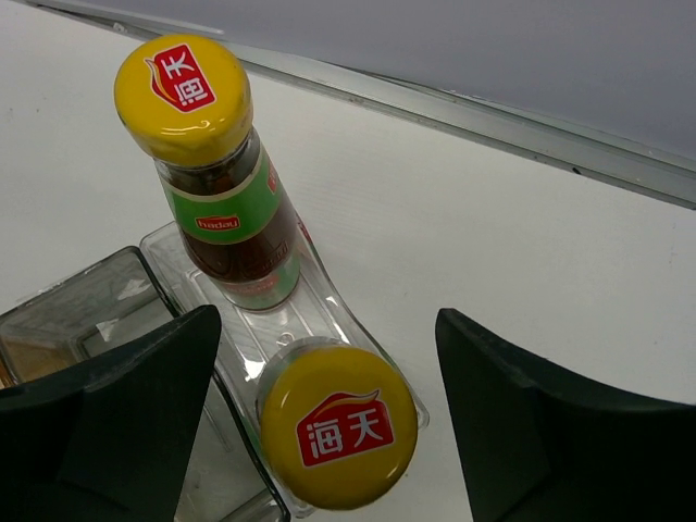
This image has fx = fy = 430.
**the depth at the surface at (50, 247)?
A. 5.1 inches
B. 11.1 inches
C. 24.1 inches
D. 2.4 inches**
B.

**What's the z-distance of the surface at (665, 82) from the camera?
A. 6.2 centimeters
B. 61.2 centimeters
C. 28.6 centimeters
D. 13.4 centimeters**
C.

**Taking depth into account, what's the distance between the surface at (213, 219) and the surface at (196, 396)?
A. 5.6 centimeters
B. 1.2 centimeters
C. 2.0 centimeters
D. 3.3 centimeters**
A.

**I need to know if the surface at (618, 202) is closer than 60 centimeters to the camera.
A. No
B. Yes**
B.

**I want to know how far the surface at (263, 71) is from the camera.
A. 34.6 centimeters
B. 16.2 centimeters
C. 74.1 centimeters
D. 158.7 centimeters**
A.

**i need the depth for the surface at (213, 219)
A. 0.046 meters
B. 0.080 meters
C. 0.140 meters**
C.

